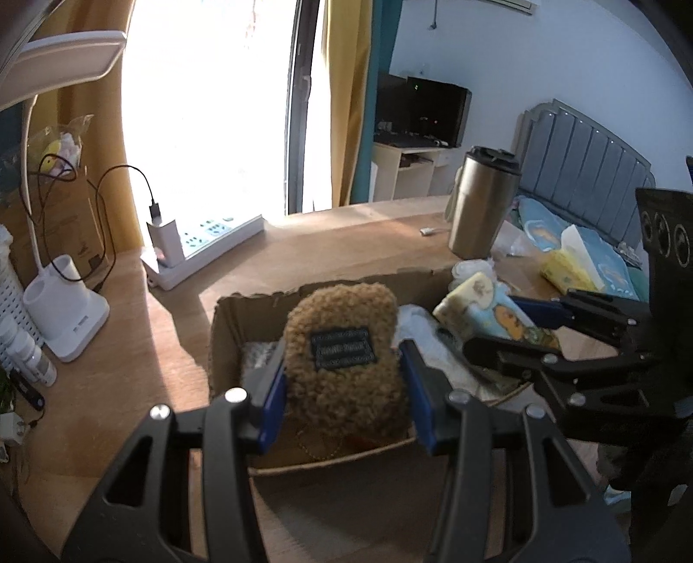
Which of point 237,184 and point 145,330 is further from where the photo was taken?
point 237,184

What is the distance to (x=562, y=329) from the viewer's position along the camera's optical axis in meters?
0.271

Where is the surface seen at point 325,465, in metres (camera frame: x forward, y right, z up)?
(0.104, -0.009, -0.088)

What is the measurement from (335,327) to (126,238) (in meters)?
0.485

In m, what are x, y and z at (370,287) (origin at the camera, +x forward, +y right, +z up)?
(0.122, 0.012, -0.003)

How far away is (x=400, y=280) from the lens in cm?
22.3

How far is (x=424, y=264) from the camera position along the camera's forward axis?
358 mm

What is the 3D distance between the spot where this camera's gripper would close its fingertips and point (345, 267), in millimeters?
215

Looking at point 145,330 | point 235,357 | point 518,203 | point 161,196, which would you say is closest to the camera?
point 235,357

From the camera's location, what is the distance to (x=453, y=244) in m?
0.383

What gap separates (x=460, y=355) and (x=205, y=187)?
3.954 ft

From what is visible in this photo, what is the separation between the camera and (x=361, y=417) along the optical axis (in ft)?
0.284

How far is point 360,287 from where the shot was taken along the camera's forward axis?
0.394 feet

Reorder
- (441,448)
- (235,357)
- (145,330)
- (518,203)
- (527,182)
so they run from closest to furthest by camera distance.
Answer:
(441,448)
(235,357)
(145,330)
(518,203)
(527,182)

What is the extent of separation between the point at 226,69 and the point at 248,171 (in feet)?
1.673

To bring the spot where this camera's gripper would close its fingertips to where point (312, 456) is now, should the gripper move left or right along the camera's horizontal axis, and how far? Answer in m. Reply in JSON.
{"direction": "left", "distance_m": 0.022}

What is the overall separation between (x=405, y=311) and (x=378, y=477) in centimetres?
13.8

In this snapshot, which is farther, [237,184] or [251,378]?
[237,184]

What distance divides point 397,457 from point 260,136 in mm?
1235

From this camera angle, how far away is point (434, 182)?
1.773 metres

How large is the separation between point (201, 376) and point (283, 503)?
0.418 ft

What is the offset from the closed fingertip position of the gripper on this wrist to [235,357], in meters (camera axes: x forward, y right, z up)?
(0.062, -0.086, -0.026)

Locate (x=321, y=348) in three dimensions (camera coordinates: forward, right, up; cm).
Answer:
(9.7, -0.9, -2.6)

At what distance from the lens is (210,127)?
0.870m

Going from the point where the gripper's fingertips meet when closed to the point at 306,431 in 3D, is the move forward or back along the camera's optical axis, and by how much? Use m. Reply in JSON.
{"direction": "forward", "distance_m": 0.040}

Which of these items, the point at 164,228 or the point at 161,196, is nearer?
the point at 164,228

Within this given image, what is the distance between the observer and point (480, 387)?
0.175 meters
